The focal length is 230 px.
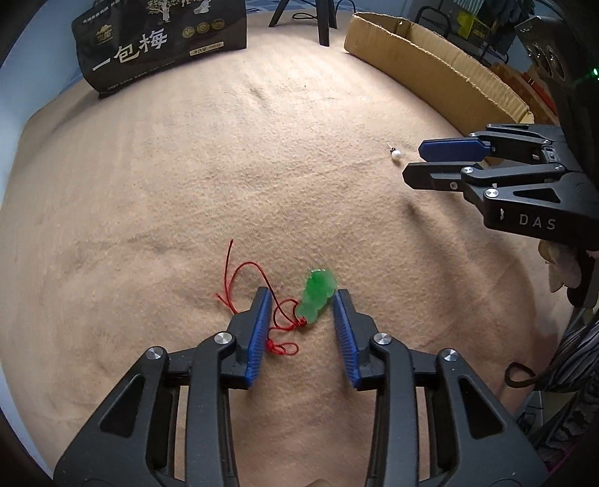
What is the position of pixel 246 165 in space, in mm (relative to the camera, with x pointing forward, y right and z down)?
(148, -36, -48)

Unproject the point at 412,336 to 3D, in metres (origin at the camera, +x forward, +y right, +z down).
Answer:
(0.116, 0.066, 0.059)

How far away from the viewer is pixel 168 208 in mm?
132

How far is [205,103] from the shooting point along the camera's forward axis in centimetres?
17.2

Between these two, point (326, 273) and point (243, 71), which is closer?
point (326, 273)

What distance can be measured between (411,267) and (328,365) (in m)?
0.077

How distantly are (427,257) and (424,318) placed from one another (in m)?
0.040

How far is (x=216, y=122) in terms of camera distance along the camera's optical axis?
163 millimetres

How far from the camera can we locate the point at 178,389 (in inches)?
2.49

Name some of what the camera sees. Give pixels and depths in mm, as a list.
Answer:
- small white pearl earring (396, 156): 161 mm
- tan felt-covered worktop (187, 180): 140 mm
- brown cardboard box (431, 64): 159 mm
- carved green jade pendant (316, 295): 121 mm

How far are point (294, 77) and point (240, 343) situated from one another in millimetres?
235

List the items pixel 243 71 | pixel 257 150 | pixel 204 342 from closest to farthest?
1. pixel 204 342
2. pixel 257 150
3. pixel 243 71

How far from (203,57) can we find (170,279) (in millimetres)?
280

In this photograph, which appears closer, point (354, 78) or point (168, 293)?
point (168, 293)

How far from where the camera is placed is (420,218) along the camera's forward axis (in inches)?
5.69

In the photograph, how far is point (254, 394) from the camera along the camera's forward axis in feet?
0.324

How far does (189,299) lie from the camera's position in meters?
0.113

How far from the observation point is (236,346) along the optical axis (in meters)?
0.075
